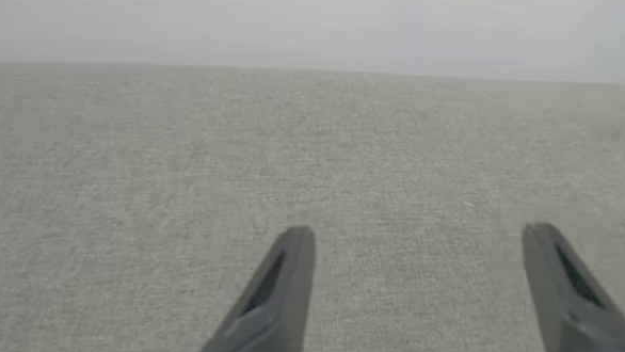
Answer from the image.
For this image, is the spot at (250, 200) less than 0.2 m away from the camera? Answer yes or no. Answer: No
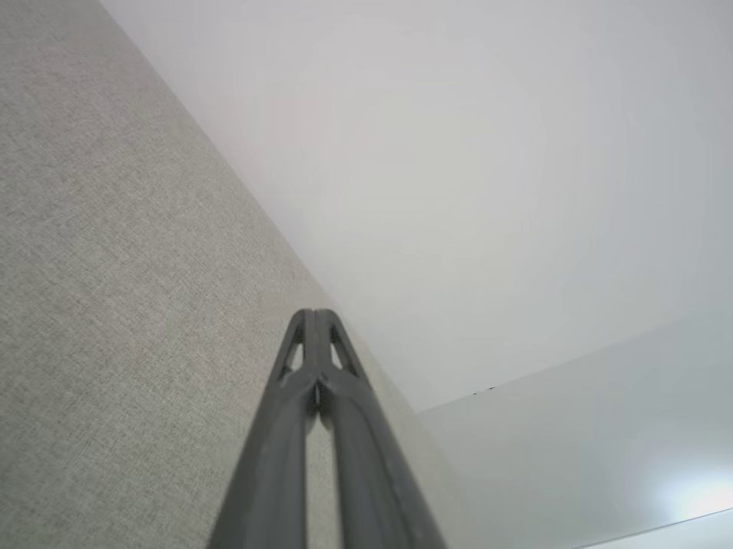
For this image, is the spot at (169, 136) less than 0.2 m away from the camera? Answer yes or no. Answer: No
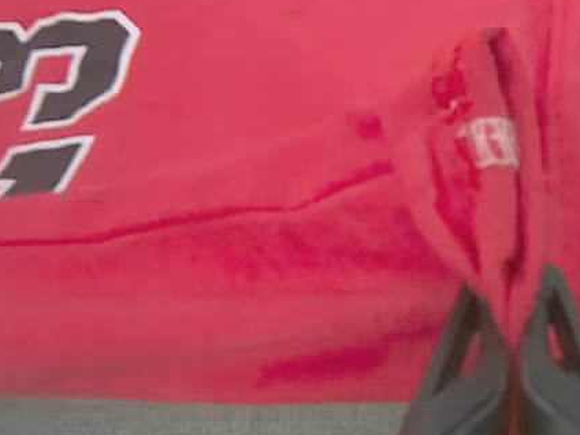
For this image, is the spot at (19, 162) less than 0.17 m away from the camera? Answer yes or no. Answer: No
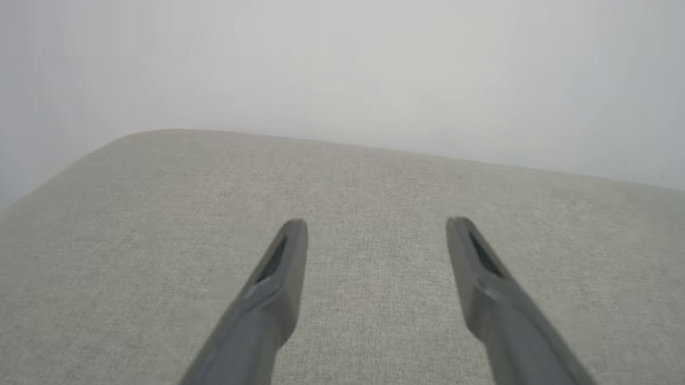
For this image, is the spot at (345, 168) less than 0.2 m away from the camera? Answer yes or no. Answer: No
